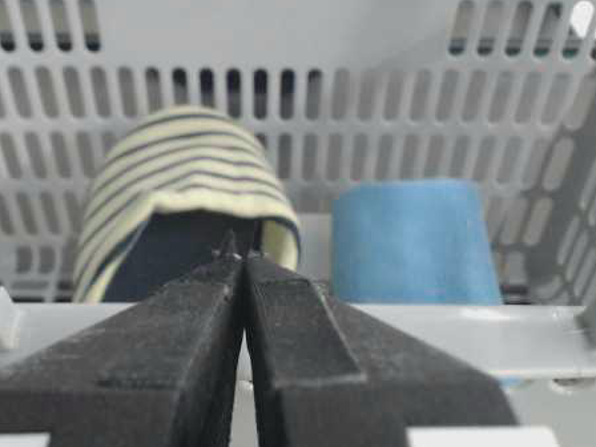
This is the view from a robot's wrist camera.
Please compare the surface at (317, 205) and the surface at (546, 370) and say which is nearer to the camera.
=> The surface at (546, 370) is in front.
Work out how far the surface at (317, 205) is from the surface at (137, 224). No need to be exact.
=> Estimated: 19 centimeters.
Who's farther from the camera here, the surface at (137, 224) or the surface at (592, 194)?
=> My answer is the surface at (592, 194).
What's the camera depth reading for the surface at (566, 365)? No need to be exact.
=> 21 centimeters from the camera.
What's the z-distance of the surface at (288, 249) from the camera? No need to be exact.
=> 42 centimeters, roughly.
depth from camera for the surface at (32, 334)
No need to be exact.
=> Approximately 22 centimeters.
Give the 3D distance separating the surface at (288, 249) and the surface at (566, 365). No need to be exact.
=> The distance is about 22 centimeters.
